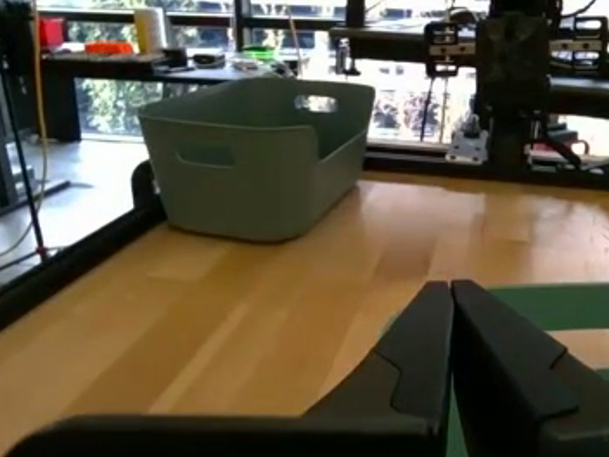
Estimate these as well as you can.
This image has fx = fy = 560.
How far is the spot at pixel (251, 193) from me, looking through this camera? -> 535 mm
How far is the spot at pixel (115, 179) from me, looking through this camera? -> 3278 mm
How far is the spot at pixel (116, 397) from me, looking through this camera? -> 368 mm
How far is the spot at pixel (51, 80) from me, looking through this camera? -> 2415 mm
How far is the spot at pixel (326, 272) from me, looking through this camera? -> 503 mm
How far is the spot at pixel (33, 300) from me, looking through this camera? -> 467 mm
